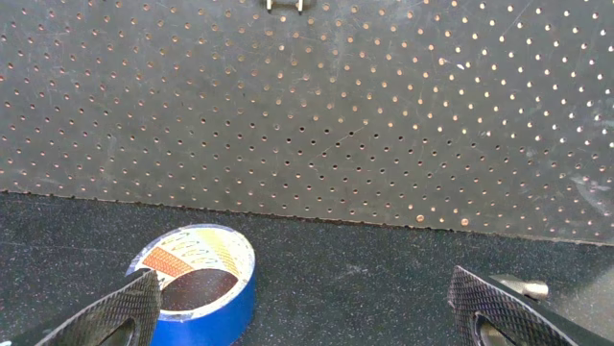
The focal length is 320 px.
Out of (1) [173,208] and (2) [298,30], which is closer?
(2) [298,30]

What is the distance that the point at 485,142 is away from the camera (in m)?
0.323

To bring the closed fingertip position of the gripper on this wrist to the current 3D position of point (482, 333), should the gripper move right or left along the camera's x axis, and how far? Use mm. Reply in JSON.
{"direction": "right", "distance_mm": 46}

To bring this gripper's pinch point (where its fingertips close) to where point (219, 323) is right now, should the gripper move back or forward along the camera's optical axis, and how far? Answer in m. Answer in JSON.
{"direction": "forward", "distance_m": 0.107}

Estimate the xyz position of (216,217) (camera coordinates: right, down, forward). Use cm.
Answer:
(-10.1, 4.7, 35.6)

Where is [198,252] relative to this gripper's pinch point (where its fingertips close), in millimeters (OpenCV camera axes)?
(-94, 36, 174)

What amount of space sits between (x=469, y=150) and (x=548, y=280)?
14.7 centimetres

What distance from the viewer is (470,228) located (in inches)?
14.10

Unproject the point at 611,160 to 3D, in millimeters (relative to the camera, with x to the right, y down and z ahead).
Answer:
(321, -17, 327)

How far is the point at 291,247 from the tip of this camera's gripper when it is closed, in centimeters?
22.8

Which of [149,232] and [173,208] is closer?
[149,232]

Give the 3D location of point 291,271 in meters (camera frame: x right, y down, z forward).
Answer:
(-0.013, 0.089, 0.294)

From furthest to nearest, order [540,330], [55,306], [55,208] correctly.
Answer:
1. [55,208]
2. [55,306]
3. [540,330]

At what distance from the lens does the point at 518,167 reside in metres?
0.332

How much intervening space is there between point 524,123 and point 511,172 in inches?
2.07

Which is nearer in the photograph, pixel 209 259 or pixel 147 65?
pixel 209 259

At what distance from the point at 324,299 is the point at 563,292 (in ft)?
0.749

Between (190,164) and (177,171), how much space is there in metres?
0.017

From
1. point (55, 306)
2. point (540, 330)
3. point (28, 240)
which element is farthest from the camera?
point (28, 240)

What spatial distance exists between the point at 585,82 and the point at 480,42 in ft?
0.373

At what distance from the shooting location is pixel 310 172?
34.2 cm

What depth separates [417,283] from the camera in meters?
0.293

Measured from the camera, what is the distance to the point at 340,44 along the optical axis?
11.57 inches

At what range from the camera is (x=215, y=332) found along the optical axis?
20.7 centimetres

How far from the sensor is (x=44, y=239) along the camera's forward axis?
0.307 metres

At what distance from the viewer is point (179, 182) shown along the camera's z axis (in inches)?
13.93

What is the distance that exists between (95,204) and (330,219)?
0.891ft
